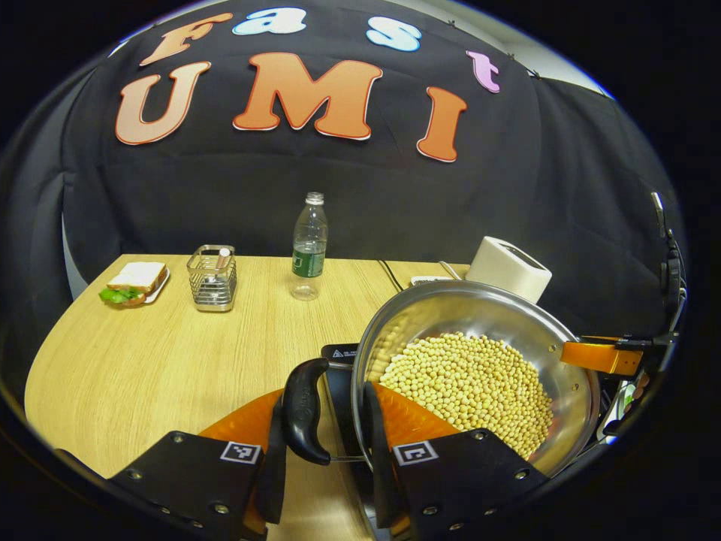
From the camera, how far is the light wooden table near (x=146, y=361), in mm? about 222 mm
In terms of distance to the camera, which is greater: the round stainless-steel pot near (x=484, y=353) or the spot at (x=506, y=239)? the spot at (x=506, y=239)
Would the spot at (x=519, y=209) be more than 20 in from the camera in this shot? yes
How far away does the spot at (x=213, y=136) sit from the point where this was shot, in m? about 0.451 m
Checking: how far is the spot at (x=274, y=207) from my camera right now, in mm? about 622 mm
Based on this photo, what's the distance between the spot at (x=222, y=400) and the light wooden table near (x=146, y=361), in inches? about 5.8 in
